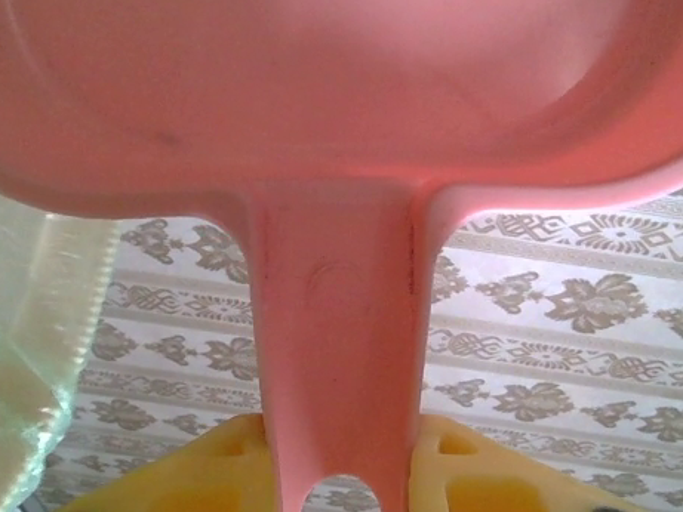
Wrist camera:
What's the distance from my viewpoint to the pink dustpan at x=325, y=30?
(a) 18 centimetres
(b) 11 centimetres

b

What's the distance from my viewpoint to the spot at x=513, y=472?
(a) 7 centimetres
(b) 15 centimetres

a

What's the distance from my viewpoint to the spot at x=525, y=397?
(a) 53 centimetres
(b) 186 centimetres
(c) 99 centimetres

a

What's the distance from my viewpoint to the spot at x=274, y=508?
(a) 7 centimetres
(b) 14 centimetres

a

